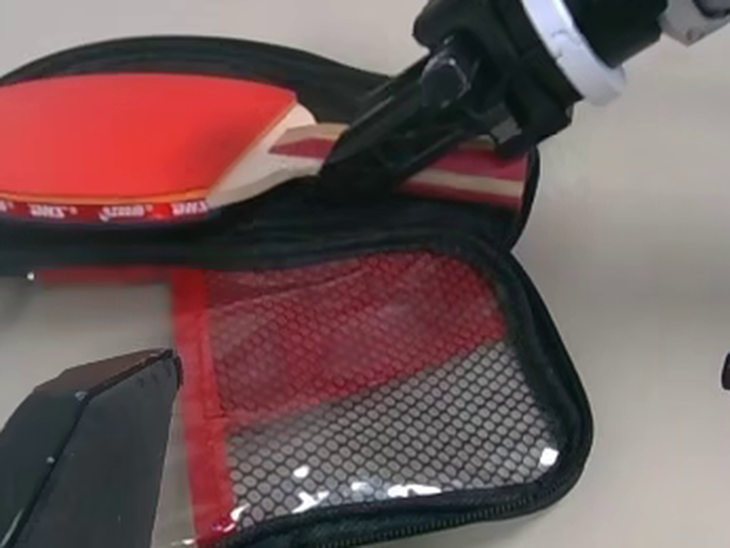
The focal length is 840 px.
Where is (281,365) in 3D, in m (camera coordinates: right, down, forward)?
(-0.026, 0.029, 0.261)

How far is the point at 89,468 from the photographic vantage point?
7.4cm

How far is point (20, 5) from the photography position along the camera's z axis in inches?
20.40

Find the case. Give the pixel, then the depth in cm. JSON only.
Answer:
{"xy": [349, 409], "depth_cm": 25.1}

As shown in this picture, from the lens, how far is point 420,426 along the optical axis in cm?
24.7

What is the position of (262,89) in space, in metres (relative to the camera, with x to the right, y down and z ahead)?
(-0.045, -0.081, 0.374)

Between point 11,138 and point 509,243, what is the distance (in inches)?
7.86

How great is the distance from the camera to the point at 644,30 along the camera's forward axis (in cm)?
25.4

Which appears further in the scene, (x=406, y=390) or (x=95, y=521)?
(x=406, y=390)

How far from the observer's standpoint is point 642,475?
0.775 feet

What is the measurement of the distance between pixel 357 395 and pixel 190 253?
8.6cm

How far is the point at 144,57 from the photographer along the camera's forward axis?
43.4cm

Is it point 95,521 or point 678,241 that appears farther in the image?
point 678,241

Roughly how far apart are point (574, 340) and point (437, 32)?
11.0 cm

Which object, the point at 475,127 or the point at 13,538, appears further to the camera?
the point at 475,127

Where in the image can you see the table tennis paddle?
[117,146]

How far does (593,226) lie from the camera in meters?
0.317

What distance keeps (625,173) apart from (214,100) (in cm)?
17.4

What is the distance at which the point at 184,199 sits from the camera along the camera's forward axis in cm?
29.8
